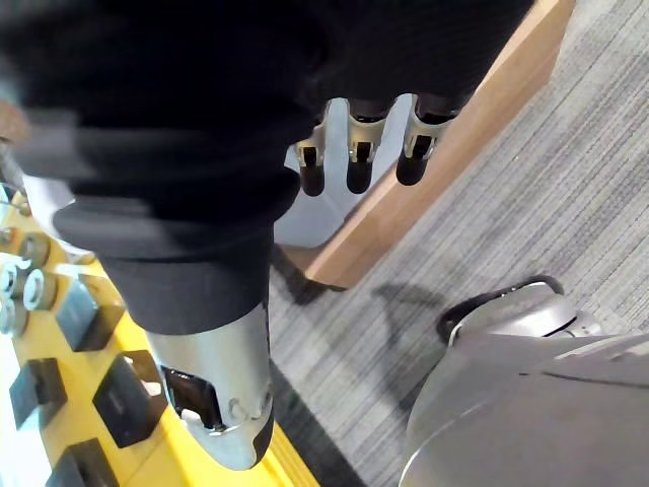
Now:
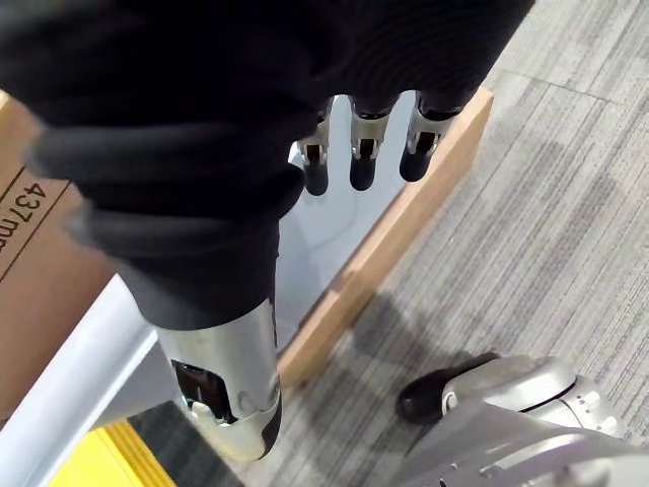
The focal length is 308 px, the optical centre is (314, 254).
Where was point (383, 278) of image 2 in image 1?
[435, 198]
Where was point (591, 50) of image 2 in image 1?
out of view
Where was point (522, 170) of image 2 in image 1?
[608, 85]
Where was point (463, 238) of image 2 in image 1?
[529, 158]
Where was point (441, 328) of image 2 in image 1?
[490, 249]
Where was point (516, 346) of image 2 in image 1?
[571, 270]
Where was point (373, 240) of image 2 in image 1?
hidden
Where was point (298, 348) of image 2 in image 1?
[343, 241]
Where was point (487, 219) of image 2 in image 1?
[559, 138]
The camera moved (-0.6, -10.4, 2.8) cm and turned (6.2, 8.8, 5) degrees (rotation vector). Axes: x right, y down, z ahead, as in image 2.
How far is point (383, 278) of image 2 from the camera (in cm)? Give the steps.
Same point in image 1: (435, 198)
Lens distortion: small
Corrected for the turn = (435, 198) rotated by (-6.2, -8.8, -5) degrees = (378, 226)
Shift in y = 226 − 278 = -52 px
Pixels from centre = 226 − 254 = -28 px
Depth = (focal length × move down − pixels from centre × move ahead) / shift = (308 × (-10.4) − (-28) × 2.8) / (-52) = (-3203.2 − (-78.4)) / (-52) = -3124.8 / (-52) = 60.1 cm
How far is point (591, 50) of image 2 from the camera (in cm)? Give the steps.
Same point in image 1: out of view, so can't triangulate
Estimated depth ≈ 57.0 cm
